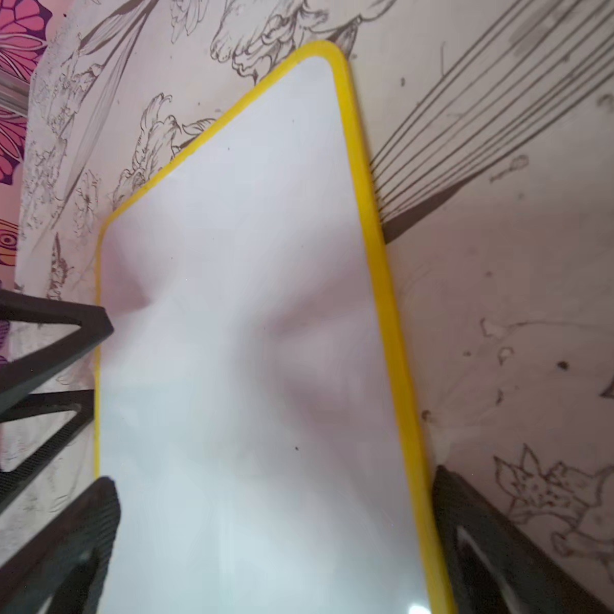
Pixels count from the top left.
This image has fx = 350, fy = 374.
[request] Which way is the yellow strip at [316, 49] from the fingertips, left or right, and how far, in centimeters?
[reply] 1.6 centimetres right
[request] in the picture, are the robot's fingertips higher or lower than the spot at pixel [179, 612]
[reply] higher
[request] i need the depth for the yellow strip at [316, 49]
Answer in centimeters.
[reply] 14.6 centimetres
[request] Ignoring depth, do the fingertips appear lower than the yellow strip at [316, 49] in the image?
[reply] yes
